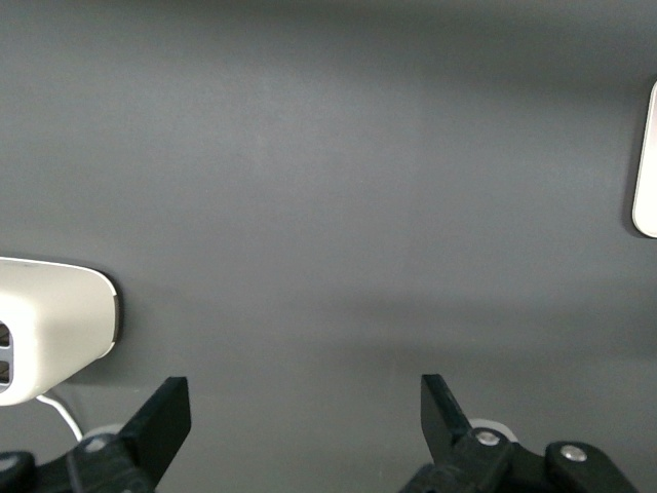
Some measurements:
| camera range to the surface at [594, 127] | 20.9 inches |
| the surface at [384, 168] camera range | 21.5 inches |
| the surface at [623, 316] depth from viewpoint | 22.2 inches |
| the surface at [392, 408] z distance from camera | 23.3 inches |
| est. distance the surface at [562, 20] to the surface at [384, 168] | 11.7 inches |
| estimated 3D distance, the surface at [392, 408] to the surface at [255, 374] | 8.3 inches |
| camera range to the surface at [562, 20] | 20.2 inches |
| point-to-point distance the surface at [594, 127]–the surface at [623, 316] | 10.6 inches |
